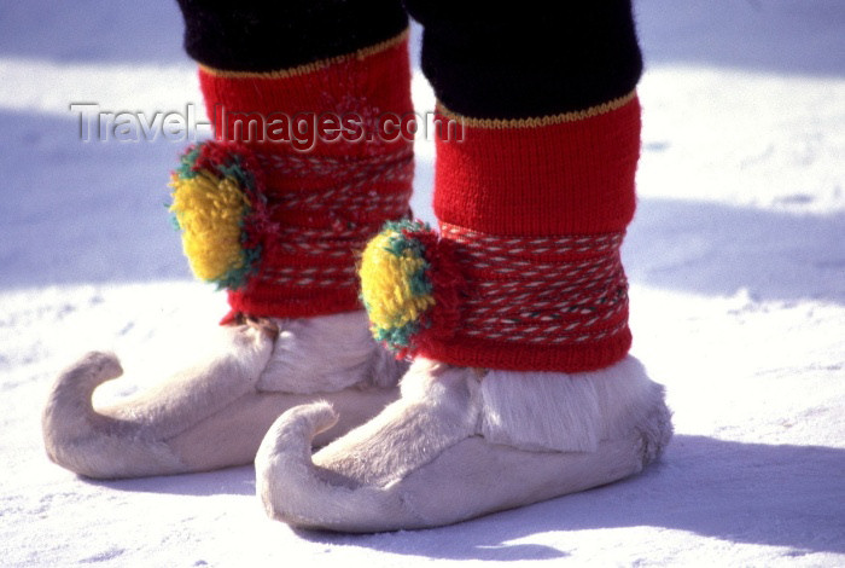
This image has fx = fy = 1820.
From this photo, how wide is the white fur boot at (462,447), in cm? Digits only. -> 10.0
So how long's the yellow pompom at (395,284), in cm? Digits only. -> 8.4
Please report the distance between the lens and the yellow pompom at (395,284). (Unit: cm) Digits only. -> 121.2
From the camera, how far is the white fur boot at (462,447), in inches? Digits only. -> 47.7
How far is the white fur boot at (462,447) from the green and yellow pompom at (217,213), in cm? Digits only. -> 25.5
